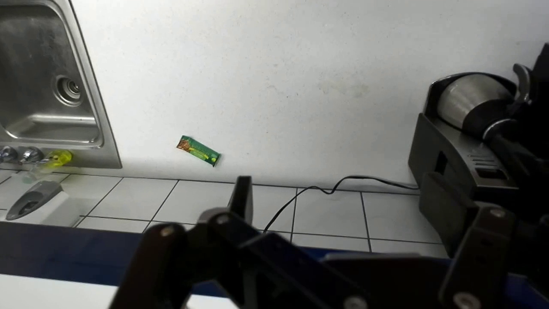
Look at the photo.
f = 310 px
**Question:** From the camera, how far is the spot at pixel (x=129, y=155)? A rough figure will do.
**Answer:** 1.04 m.

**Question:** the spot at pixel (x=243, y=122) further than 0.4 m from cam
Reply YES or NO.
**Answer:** YES.

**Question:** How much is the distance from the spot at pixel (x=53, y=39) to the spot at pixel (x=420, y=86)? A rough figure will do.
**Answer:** 1.12 m.

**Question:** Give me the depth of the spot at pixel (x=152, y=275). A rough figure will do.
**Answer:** 0.09 m.

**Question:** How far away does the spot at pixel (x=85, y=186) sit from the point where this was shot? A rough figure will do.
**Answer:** 1.05 m.

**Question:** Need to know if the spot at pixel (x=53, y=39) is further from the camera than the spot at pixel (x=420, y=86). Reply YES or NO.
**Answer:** YES.

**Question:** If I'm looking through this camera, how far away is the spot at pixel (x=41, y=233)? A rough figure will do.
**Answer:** 0.38 m.

